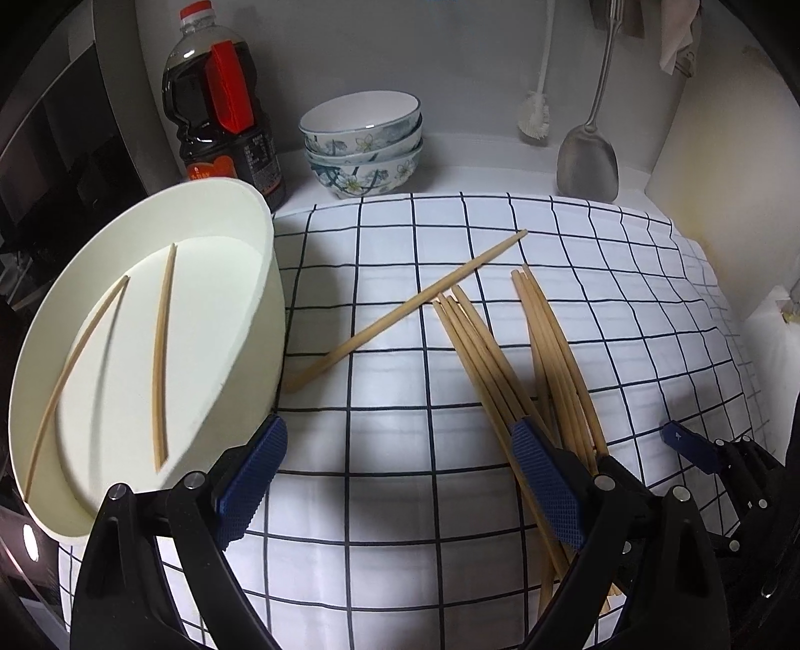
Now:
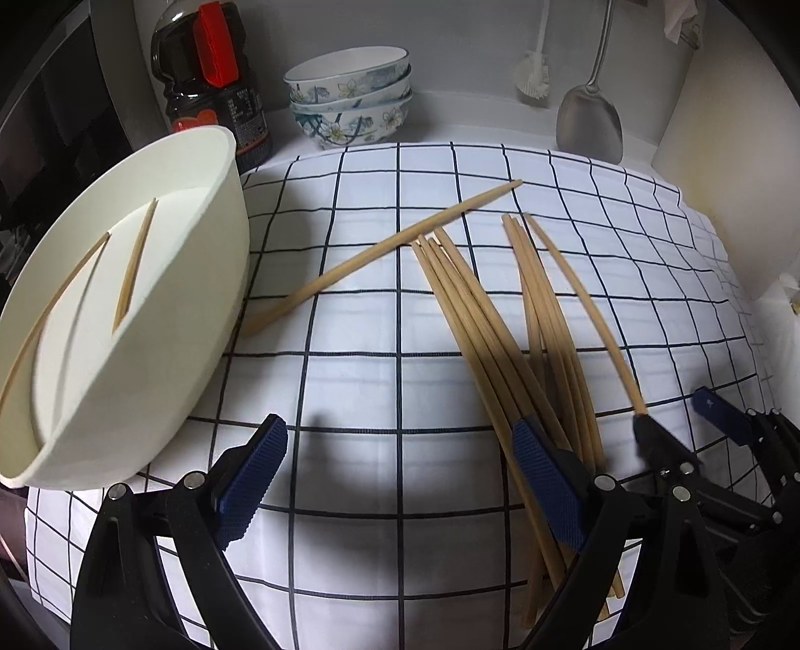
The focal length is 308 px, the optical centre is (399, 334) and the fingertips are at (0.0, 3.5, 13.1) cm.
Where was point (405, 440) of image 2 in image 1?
[439, 479]
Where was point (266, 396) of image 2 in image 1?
[314, 448]
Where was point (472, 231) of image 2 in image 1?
[484, 286]
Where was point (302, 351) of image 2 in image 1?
[344, 407]
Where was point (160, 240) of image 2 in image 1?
[188, 289]
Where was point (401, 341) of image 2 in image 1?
[430, 395]
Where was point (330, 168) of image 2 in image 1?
[349, 221]
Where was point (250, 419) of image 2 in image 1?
[301, 468]
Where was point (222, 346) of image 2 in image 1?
[271, 404]
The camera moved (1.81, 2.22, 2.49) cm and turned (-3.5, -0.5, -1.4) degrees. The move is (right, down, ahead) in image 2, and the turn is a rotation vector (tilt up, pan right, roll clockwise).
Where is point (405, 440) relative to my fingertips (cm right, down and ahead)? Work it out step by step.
Same point in image 1: (439, 479)
Lens distortion: too large to triangulate
Estimated depth ≈ 13.3 cm
Right of the camera ≈ 0.3 cm
Down from the camera ≈ 4.8 cm
Offset = (right, down, depth) - fingertips = (0.3, 4.8, 13.3) - (0.0, 3.5, 13.1) = (0.3, 1.3, 0.2) cm
Is that point where the fingertips would close? maybe
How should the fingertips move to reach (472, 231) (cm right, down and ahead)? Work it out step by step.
Same point in image 1: (484, 286)
Lens distortion: too large to triangulate
Estimated depth ≈ 20.0 cm
Right of the camera ≈ 5.0 cm
Down from the camera ≈ -7.1 cm
Offset = (right, down, depth) - fingertips = (5.0, -7.1, 20.0) - (0.0, 3.5, 13.1) = (5.0, -10.6, 6.9) cm
Is that point where the fingertips would close? no
